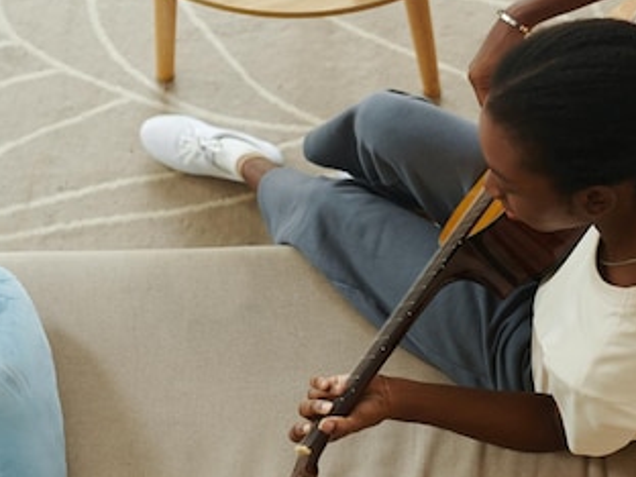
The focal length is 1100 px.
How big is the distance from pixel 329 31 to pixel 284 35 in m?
0.09

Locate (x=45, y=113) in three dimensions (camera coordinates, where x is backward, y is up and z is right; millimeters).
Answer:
(-2076, 234, -504)

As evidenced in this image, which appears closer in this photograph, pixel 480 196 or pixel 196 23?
pixel 480 196

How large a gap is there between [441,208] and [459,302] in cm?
17

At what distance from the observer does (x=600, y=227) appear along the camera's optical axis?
3.49 ft

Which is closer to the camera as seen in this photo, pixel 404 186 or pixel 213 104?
pixel 404 186

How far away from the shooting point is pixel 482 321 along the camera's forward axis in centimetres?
142

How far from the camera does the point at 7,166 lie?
6.68ft

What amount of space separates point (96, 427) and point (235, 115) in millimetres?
792

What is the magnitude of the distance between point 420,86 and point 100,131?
604 millimetres

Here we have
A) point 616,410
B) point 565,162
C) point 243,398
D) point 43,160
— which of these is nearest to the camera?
point 565,162

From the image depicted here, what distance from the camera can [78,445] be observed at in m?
1.44

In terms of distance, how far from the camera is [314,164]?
183cm

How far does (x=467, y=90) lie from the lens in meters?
2.05

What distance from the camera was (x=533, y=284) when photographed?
1.40 meters

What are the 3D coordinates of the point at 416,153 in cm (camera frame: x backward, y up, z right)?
(-153, 12, 14)

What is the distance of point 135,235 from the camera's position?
6.51 feet

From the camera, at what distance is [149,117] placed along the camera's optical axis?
2.07m

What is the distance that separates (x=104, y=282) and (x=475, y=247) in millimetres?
521

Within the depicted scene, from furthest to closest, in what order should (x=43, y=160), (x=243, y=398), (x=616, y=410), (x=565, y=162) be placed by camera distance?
(x=43, y=160) > (x=243, y=398) > (x=616, y=410) > (x=565, y=162)

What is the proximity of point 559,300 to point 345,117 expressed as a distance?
1.77 feet

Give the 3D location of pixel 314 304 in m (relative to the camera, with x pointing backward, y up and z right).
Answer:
(-1.52, -0.09, 0.00)
